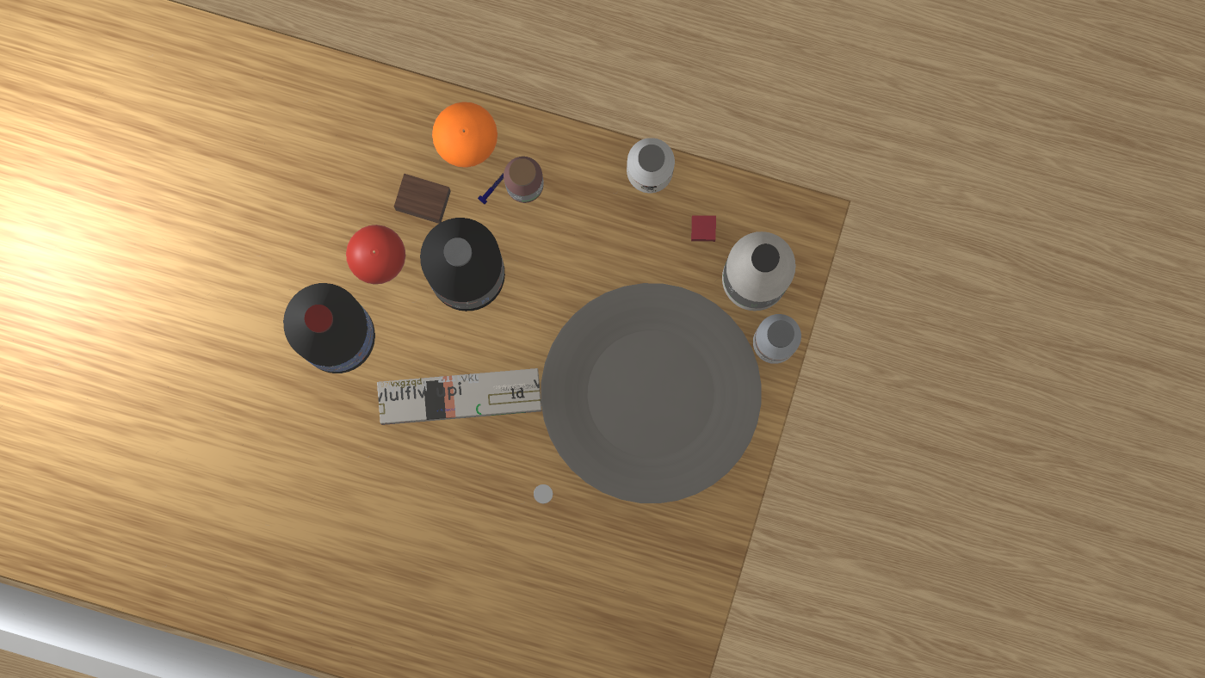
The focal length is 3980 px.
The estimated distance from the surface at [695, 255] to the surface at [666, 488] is 0.27 meters.
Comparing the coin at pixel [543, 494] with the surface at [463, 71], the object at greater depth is the surface at [463, 71].
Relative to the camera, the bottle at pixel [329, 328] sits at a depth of 4.30 meters.
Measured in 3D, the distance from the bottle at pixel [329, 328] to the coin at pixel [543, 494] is 0.41 meters.
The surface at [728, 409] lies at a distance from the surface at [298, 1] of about 1.20 meters.
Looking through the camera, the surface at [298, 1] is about 5.50 meters away.
